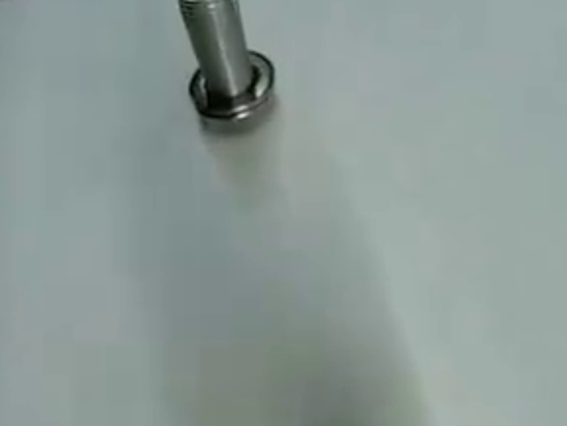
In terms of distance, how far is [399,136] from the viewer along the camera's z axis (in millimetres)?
169

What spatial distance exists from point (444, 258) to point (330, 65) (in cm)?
10.4

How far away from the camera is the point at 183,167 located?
0.569 ft

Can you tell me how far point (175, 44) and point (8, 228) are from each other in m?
0.125

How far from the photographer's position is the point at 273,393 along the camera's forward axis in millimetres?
132

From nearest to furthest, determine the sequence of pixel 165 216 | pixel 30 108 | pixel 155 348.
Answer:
1. pixel 155 348
2. pixel 165 216
3. pixel 30 108

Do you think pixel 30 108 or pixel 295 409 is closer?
pixel 295 409

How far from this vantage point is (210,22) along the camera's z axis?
129 millimetres

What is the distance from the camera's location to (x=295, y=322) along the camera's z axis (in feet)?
0.465

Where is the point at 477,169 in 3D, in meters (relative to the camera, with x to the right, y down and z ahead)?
(0.079, -0.020, 0.160)

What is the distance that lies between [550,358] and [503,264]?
41 millimetres

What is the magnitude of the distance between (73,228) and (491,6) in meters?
0.251

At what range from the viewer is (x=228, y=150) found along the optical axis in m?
0.174

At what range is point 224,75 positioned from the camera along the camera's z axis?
153 millimetres

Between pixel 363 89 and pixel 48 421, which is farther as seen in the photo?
pixel 363 89

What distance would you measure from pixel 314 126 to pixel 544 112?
0.112m

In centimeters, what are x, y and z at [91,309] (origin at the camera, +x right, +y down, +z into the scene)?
(-7.8, 3.5, 15.2)

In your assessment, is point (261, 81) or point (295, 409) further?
point (261, 81)

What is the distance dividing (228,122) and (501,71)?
135 mm

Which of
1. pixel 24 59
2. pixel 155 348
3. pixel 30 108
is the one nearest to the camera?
pixel 155 348

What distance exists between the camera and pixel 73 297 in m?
0.155

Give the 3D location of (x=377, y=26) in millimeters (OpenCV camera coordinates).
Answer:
(45, -100, 200)

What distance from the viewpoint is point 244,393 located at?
5.24 inches
